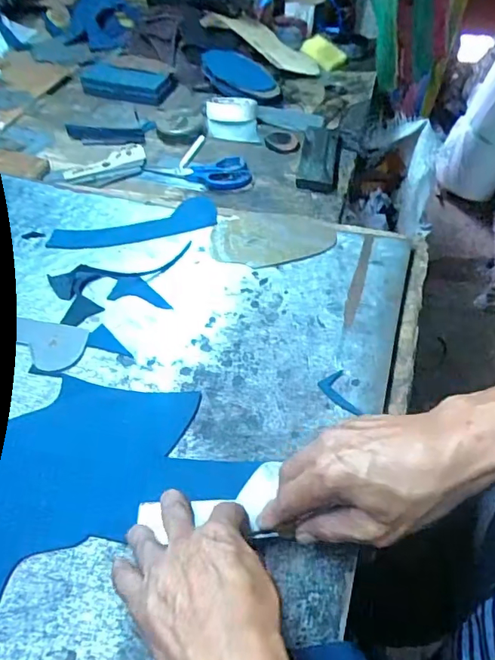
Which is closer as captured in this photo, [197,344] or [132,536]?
[132,536]

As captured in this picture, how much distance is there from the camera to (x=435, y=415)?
0.314m

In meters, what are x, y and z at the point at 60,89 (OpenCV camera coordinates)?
(-0.344, -0.442, 0.923)

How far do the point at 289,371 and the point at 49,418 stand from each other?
224 mm

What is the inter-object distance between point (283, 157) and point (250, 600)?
0.645 metres

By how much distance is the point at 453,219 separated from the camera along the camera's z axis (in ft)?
6.766

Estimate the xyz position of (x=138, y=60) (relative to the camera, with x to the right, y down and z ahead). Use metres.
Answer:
(-0.209, -0.516, 0.959)

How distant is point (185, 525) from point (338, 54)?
1.003 meters

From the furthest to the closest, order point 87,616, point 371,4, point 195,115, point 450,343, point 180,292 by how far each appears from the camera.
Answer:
point 450,343 > point 371,4 > point 195,115 > point 180,292 > point 87,616

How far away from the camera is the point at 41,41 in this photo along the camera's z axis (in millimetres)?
1038

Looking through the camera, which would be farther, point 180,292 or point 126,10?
point 126,10

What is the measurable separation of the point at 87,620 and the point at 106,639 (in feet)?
0.062

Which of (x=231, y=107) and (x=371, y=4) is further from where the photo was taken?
(x=371, y=4)

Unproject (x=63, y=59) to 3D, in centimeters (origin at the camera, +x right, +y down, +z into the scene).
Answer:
(-36.2, -53.3, 98.7)

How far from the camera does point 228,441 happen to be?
432 mm

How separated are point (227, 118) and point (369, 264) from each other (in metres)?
0.421

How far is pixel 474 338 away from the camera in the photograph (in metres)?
1.728

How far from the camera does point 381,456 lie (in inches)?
11.90

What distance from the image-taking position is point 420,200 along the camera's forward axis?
106.4 centimetres

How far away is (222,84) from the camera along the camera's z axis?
36.31 inches

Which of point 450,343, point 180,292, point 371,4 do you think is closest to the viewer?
point 180,292

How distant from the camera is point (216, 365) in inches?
19.12

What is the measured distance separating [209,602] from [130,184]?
1.937 feet
